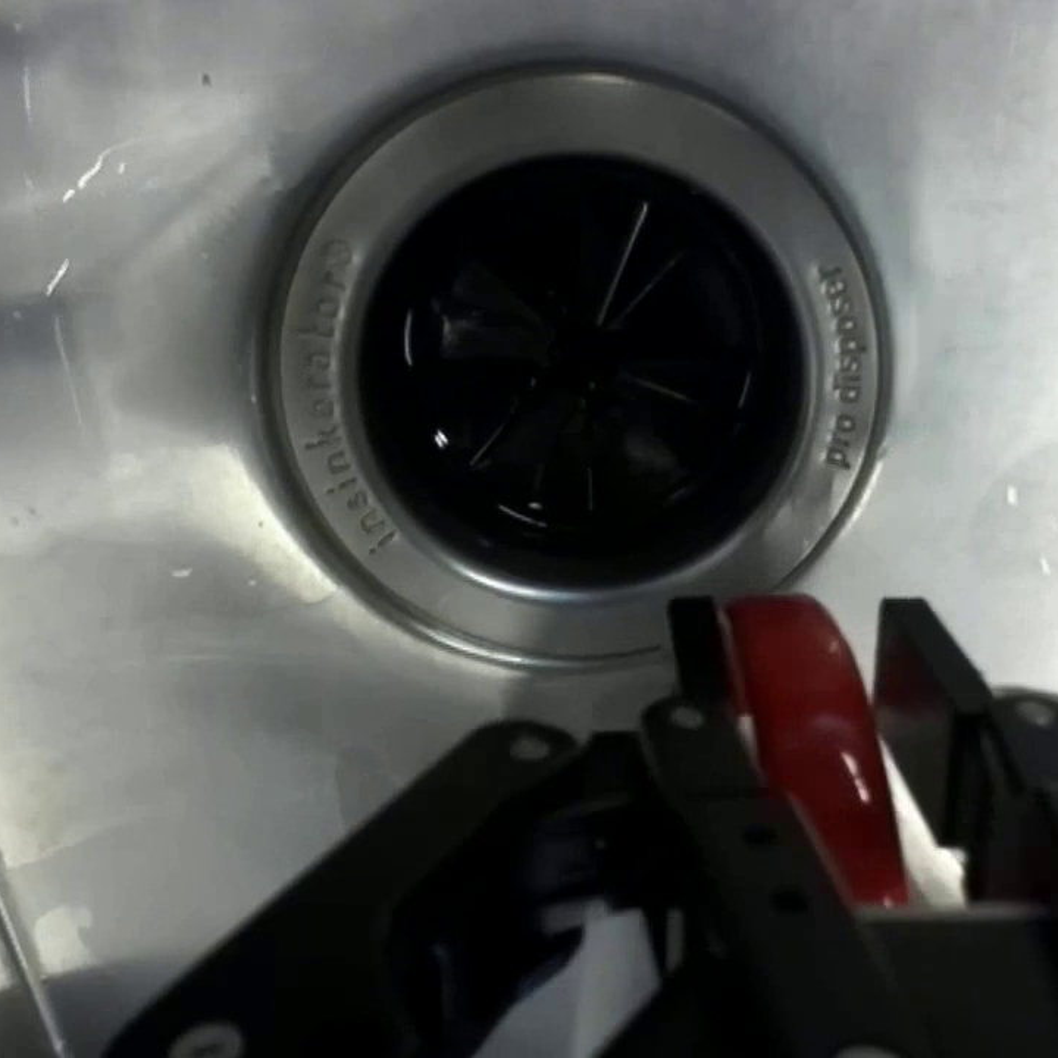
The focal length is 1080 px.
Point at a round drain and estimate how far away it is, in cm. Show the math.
Pixel: (575, 365)
Edge pixels: (299, 503), (839, 223)
Apparent size = sqrt((839 - 299)^2 + (503 - 223)^2) = 608 px
Physical size: about 11.6 cm
Depth = focal length * physical size / apparent size = 1080 * 11.6 / 608 = 20.6 cm
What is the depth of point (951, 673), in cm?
14.1
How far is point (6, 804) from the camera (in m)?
0.239
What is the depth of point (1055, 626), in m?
0.230
